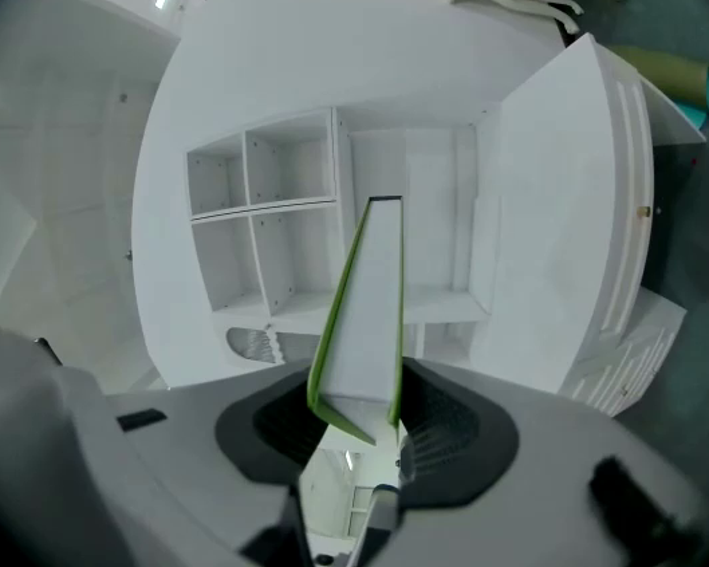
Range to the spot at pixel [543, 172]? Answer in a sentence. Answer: In this image, the depth of the spot at pixel [543, 172] is roughly 12.3 in.
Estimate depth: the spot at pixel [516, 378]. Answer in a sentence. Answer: From the viewpoint of this photo, the spot at pixel [516, 378] is 18.2 in away.
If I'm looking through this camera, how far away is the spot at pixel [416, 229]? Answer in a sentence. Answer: In this image, the depth of the spot at pixel [416, 229] is roughly 31.3 in.
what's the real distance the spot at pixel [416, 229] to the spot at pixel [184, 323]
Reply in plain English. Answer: Straight-line distance, the spot at pixel [416, 229] to the spot at pixel [184, 323]: 64.6 in.
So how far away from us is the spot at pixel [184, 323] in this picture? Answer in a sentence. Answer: Looking through the camera, the spot at pixel [184, 323] is about 48.8 in away.
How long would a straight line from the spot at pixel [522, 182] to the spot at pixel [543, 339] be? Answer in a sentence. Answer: As the crow flies, the spot at pixel [522, 182] to the spot at pixel [543, 339] is 16.0 in.
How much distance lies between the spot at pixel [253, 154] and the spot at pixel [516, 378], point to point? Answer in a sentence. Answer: The straight-line distance between the spot at pixel [253, 154] and the spot at pixel [516, 378] is 43.7 in.
